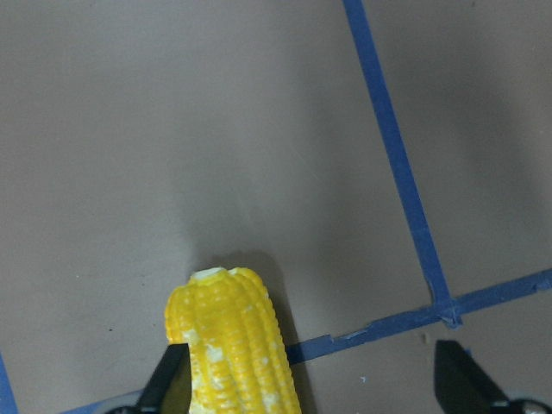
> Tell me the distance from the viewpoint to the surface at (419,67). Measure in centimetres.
21.7 cm
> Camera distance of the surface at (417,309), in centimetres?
21.4 cm
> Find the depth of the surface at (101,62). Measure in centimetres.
21.8 cm
